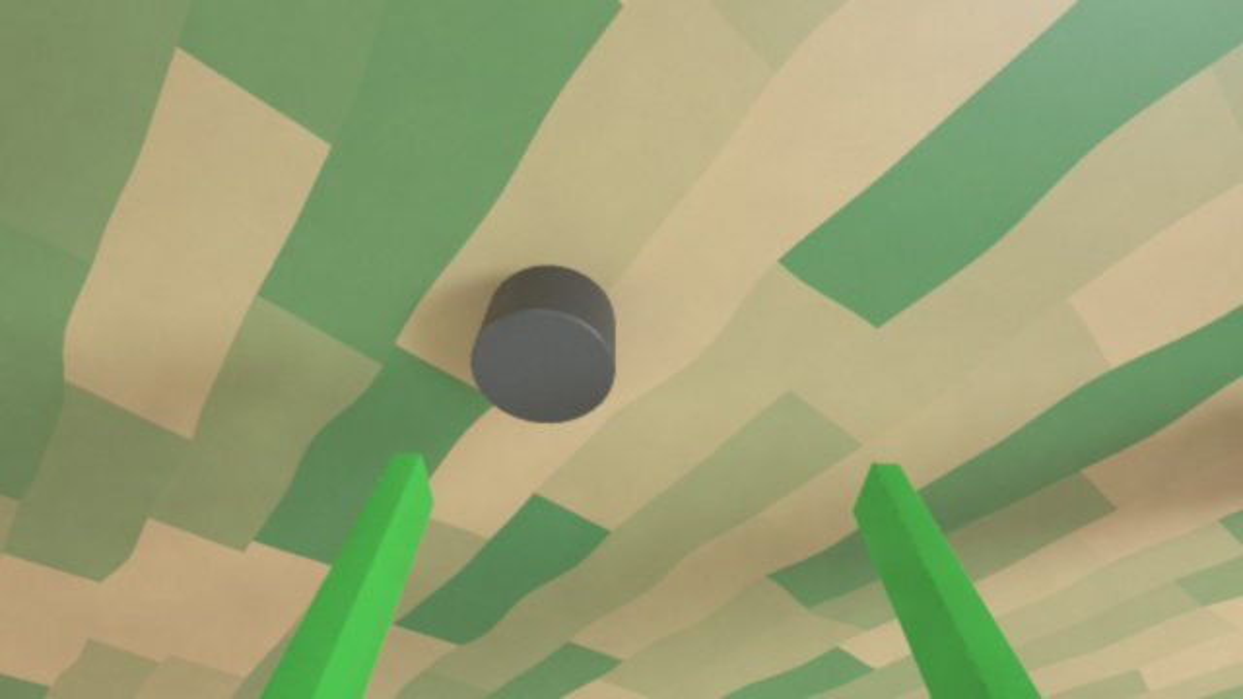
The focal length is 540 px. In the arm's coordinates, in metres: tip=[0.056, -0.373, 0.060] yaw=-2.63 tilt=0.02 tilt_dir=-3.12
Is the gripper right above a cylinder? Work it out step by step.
Cylinder: pixel (546, 346)
Going straight down, the gripper lands at: (634, 311)
Gap right in the image ≈ -0.026 m
Gap up in the image ≈ 0.005 m, ignoring height (the point only appears below the landing spot because of the viewpoint)
Image right, in the arm's axes = (cos(yaw), sin(yaw)) = (cos(-2.63), sin(-2.63)) = (-0.872, -0.490)
Image up, in the arm's axes = (-sin(yaw), cos(yaw)) = (0.490, -0.872)
Move = gap right · image right + gap up · image up = -0.026 · (-0.872, -0.490) + 0.005 · (0.490, -0.872) = (0.025, 0.008) m
Goal = tip + move = (0.056, -0.373) + (0.025, 0.008) = (0.081, -0.365) m
Distance to move = √(0.025² + 0.008²) = 0.026 m
Lined up (within 0.02 m)? 0.026 ≥ 0.02, so no
